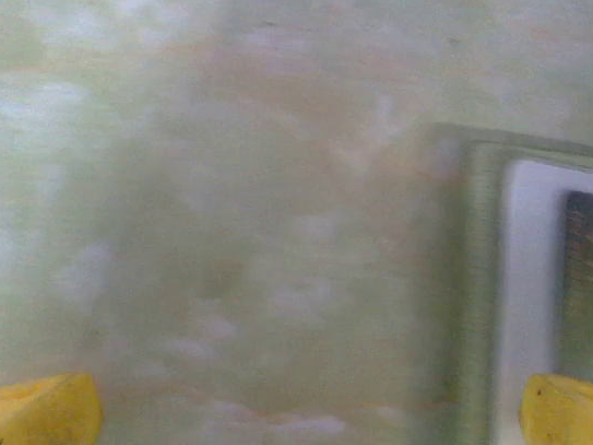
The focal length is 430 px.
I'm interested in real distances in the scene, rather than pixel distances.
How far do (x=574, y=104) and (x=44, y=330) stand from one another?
5.97 inches

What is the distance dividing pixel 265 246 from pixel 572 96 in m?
0.099

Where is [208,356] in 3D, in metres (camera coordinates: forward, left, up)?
(0.100, 0.021, -0.032)

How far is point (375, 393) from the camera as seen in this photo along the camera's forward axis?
0.346 ft

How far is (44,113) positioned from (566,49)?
0.142 m

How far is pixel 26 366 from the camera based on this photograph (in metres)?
0.093

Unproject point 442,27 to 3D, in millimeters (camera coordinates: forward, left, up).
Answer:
(119, -40, 54)

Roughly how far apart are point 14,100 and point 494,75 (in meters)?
0.122

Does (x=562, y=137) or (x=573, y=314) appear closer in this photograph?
(x=573, y=314)

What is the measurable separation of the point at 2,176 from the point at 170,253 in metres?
0.041

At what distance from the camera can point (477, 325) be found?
0.109 metres

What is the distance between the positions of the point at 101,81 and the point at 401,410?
0.356ft

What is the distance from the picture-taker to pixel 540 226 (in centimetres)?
9.8

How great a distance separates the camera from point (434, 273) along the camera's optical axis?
11.1 centimetres

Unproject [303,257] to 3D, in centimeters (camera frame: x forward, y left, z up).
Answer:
(10.6, -0.2, -0.9)

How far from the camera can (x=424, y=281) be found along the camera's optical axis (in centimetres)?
11.0

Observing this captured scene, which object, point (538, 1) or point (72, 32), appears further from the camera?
point (538, 1)

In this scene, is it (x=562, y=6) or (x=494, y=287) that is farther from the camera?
(x=562, y=6)

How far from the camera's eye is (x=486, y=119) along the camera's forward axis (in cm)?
11.8

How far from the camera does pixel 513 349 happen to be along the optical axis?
0.096m

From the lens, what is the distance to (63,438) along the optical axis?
84 mm
